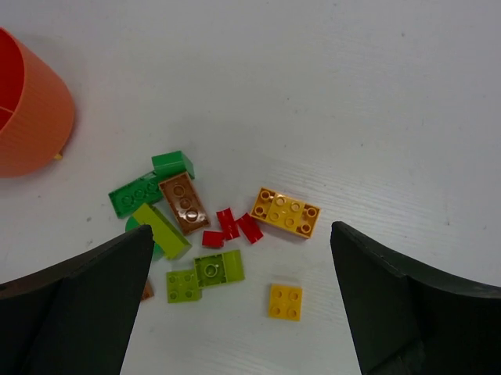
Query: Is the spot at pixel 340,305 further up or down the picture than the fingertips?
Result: In the picture, the spot at pixel 340,305 appears further down.
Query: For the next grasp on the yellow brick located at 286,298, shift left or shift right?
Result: Right!
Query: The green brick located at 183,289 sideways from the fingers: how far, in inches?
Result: Looks like 2.5 inches to the left.
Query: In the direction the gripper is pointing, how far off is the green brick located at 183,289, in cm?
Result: That'd be 4.3 centimeters.
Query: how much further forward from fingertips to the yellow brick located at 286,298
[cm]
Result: Roughly 3.2 centimeters ahead of the tips.
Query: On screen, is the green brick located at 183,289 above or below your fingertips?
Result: The green brick located at 183,289 appears below the fingertips in the camera image.
